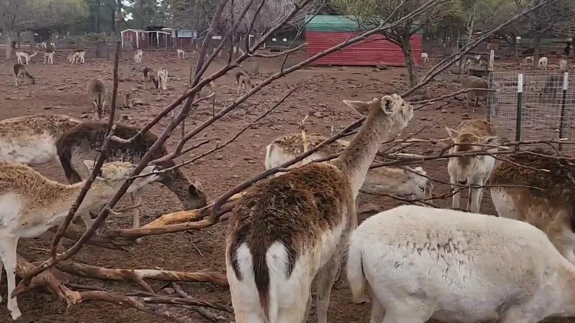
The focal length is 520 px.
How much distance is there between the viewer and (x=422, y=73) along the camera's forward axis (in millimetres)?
26890

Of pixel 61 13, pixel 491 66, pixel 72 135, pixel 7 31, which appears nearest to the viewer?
pixel 72 135

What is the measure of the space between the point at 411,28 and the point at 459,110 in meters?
4.34

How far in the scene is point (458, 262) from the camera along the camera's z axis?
333 cm

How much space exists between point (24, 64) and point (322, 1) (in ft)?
93.7

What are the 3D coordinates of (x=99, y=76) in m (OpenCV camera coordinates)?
(-8.21, -3.72, 22.73)

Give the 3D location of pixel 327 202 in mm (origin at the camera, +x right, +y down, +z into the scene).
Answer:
(280, 289, 3676)

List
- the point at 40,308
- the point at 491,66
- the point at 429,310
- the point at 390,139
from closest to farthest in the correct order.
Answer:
the point at 429,310
the point at 40,308
the point at 390,139
the point at 491,66

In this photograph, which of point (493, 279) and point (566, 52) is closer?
point (493, 279)

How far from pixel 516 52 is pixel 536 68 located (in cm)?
619

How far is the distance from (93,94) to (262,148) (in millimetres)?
6478

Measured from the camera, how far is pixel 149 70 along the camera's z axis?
19.7 meters

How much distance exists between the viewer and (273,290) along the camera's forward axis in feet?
9.94

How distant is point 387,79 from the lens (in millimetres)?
24364

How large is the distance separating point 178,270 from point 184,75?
20022 mm

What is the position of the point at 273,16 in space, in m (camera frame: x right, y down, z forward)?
(-0.61, -6.29, 22.56)

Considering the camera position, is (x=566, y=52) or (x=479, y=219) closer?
(x=479, y=219)

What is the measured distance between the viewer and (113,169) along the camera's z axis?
5.17 meters

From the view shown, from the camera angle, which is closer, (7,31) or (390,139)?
(390,139)

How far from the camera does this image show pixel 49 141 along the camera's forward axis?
748cm

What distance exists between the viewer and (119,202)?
7418mm

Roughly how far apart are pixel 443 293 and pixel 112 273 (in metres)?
3.08

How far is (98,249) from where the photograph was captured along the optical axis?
595 centimetres
